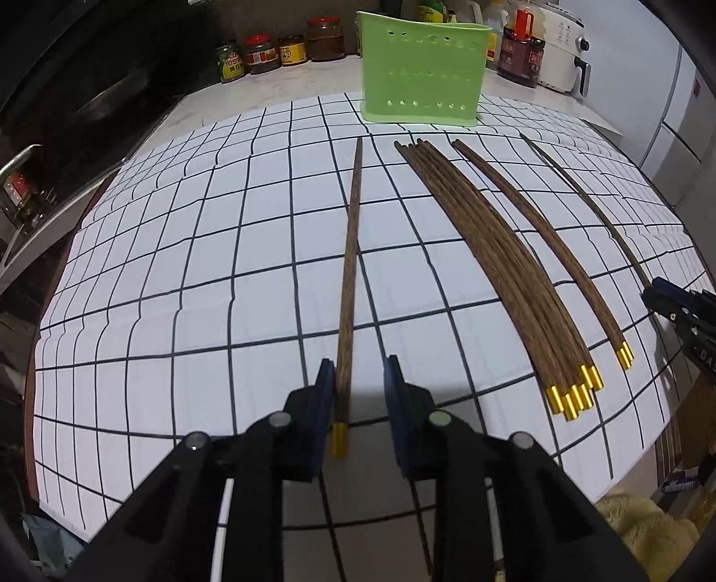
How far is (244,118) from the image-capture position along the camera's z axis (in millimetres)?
302

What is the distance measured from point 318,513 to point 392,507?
33 mm

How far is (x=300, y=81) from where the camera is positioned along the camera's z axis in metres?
0.399

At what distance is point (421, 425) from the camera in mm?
75

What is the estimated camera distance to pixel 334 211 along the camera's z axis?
0.186m

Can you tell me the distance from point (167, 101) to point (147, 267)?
669 mm

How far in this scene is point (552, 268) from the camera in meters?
0.155

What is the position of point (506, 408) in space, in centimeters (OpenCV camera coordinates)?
(7.5, 5.4, 11.6)

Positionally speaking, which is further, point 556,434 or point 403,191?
point 403,191

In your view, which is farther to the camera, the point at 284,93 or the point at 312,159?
the point at 284,93

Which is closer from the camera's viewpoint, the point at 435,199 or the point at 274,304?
the point at 274,304

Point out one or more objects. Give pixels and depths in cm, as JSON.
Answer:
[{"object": "green perforated holder", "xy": [424, 73], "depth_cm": 20.7}]

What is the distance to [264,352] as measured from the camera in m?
0.135

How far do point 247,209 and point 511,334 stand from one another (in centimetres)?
19.9

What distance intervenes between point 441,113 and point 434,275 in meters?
0.226

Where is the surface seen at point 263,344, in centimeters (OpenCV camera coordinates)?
(-4.9, 2.2, 13.7)

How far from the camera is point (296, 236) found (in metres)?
0.175

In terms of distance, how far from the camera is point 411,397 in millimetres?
88
